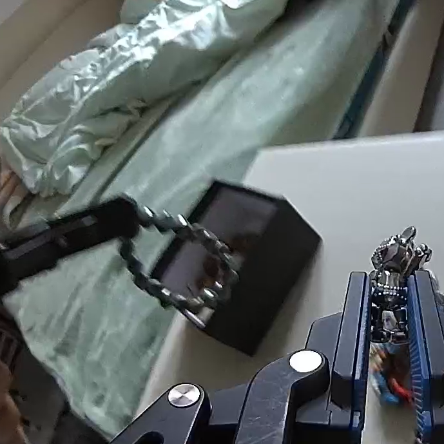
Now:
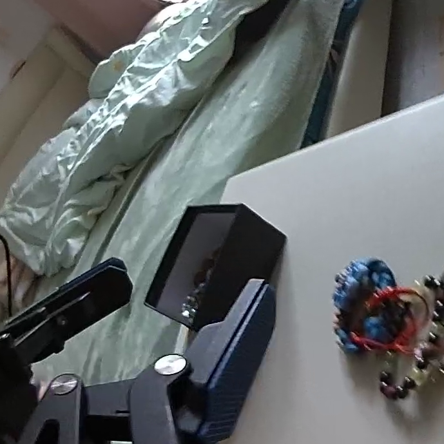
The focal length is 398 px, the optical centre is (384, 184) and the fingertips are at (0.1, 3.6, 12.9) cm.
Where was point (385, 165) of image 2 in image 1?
out of view
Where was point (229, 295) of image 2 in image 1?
[255, 289]
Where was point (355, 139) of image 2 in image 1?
[417, 146]
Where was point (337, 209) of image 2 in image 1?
[386, 224]
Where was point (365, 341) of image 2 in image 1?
[408, 394]
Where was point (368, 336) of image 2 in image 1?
[411, 387]
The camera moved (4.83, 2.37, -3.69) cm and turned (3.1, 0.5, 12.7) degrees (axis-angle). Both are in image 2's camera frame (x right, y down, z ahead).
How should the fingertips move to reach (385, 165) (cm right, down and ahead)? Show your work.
Same point in image 1: out of view, so can't triangulate
Depth ≈ 32.9 cm
Right of the camera = (x - centre x) · depth / focal length = (385 - 384) · 32.9 / 398 = 0.1 cm
Down from the camera = (y - centre y) · depth / focal length = (165 - 184) · 32.9 / 398 = -1.6 cm
Offset = (right, down, depth) - fingertips = (0.1, -1.6, 32.9) - (0.1, 3.6, 12.9) = (0.0, -5.2, 20.0) cm
Would the fingertips close on that exact spot? no
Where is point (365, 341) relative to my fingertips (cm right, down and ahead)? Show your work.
Same point in image 1: (408, 394)
Lens distortion: too large to triangulate
Depth ≈ 23.0 cm
Right of the camera ≈ -1.2 cm
Down from the camera ≈ 9.6 cm
Offset = (right, down, depth) - fingertips = (-1.2, 9.6, 23.0) - (0.1, 3.6, 12.9) = (-1.3, 6.0, 10.1) cm
Would the fingertips close on that exact spot? no
